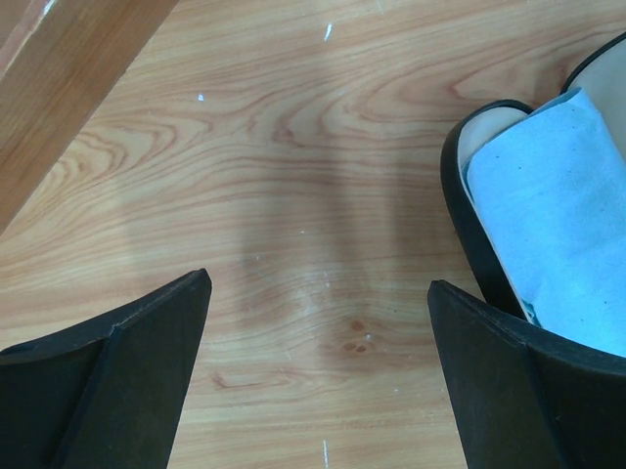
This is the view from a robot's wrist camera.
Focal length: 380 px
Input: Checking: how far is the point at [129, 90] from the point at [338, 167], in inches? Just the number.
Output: 4.3
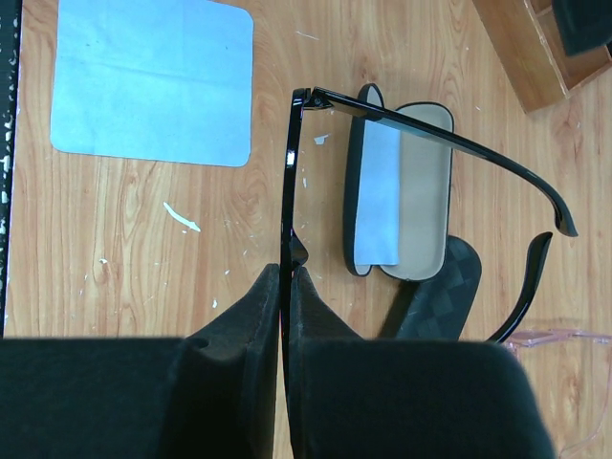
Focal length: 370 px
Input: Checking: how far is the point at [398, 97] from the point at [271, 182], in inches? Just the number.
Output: 6.2
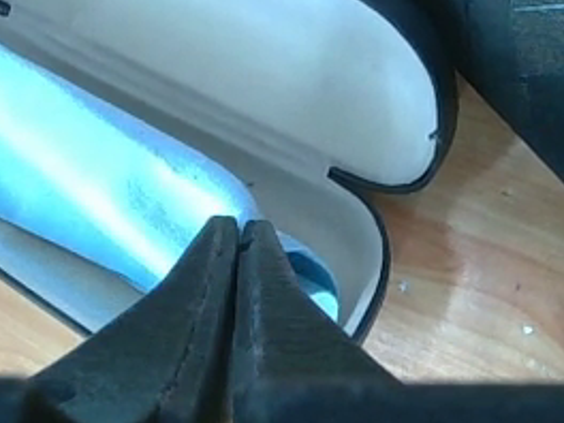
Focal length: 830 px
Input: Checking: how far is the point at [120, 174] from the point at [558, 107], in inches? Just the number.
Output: 3.3
